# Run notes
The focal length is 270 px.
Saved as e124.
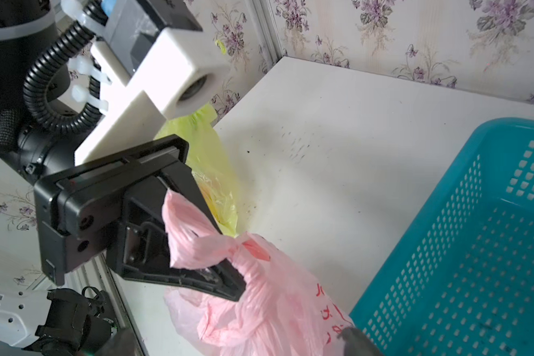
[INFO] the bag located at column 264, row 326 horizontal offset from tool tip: right 1.6 centimetres
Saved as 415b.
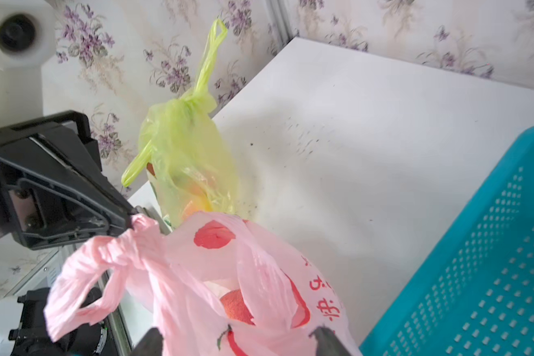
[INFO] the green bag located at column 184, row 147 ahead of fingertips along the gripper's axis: 34.4 centimetres
